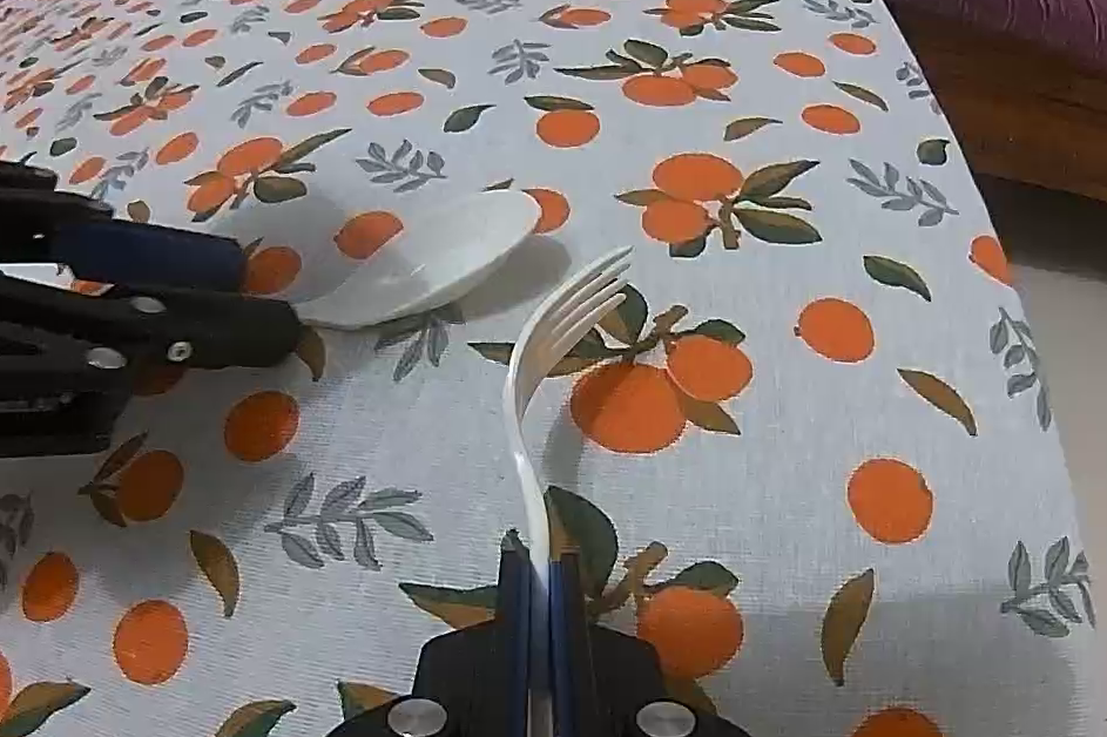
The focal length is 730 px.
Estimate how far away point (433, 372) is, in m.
0.179
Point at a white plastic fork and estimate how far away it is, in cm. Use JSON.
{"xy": [565, 319], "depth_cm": 16.4}
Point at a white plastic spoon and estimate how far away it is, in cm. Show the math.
Location: (447, 250)
Endpoints: (336, 329), (528, 194)
Apparent size = √((528 − 336)² + (329 − 194)²) = 235 px
Real size ≈ 6.5 cm
Distance from the camera = focal length × real size ÷ apparent size = 730 × 6.5 ÷ 235 = 20.2 cm
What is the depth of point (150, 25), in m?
0.375
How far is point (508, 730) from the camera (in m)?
0.082
